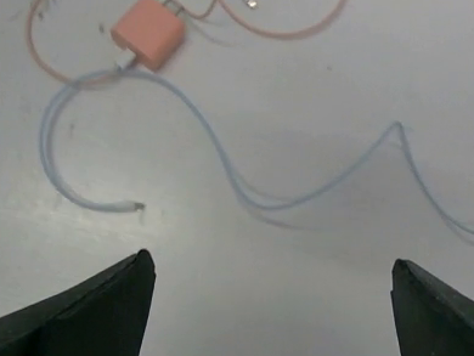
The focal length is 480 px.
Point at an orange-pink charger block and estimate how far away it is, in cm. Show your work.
Location: (148, 30)
Edge pixels: (133, 51), (168, 10)
Size in pixels = √((168 − 133)² + (51 − 10)²) = 54 px
Physical size ≈ 4.4 cm
Depth = focal length × physical size ÷ size in pixels = 480 × 4.4 ÷ 54 = 39.1 cm
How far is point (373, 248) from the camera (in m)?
0.421
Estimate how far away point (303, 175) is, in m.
0.413
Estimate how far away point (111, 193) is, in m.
0.376
